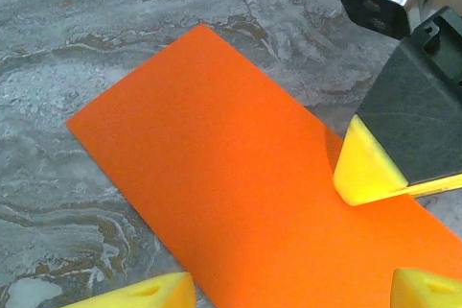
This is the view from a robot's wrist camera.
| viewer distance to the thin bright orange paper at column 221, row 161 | 7.9 in. |
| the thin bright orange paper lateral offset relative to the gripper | Left: 1.4 in. |
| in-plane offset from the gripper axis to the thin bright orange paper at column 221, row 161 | Left: 1.4 in / down: 0.8 in. |
